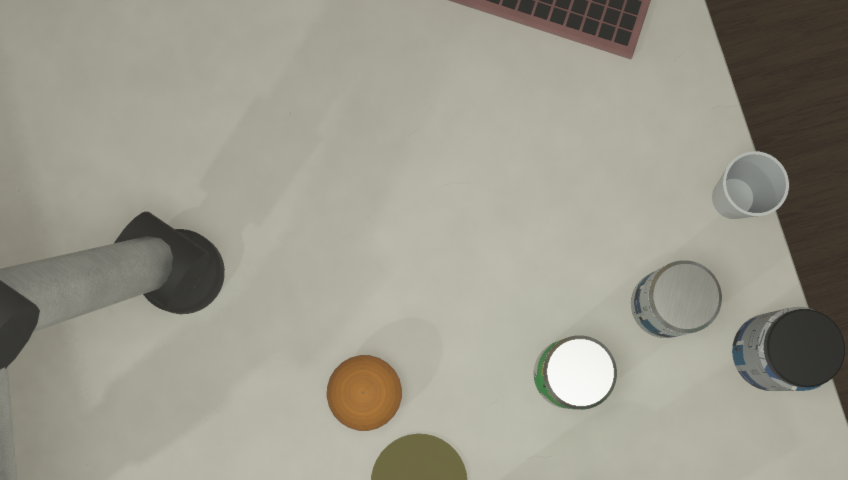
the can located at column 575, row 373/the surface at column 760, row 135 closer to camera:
The can located at column 575, row 373.
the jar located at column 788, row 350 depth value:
112.6 centimetres.
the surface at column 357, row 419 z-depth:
117.5 centimetres.
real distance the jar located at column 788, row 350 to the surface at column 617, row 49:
38.6 centimetres.
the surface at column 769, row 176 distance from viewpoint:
121.7 centimetres.
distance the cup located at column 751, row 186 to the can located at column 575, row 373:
31.4 centimetres.
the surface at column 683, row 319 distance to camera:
114.3 centimetres.
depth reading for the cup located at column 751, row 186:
126.4 centimetres.
